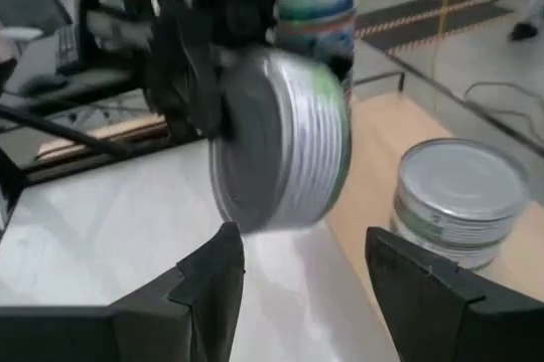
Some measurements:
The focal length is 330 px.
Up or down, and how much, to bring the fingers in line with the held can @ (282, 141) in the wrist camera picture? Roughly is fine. 24 millimeters up
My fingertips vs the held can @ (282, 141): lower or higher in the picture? lower
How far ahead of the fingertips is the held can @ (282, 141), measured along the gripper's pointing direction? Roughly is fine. 38 millimeters
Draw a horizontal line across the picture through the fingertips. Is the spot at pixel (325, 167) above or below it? above
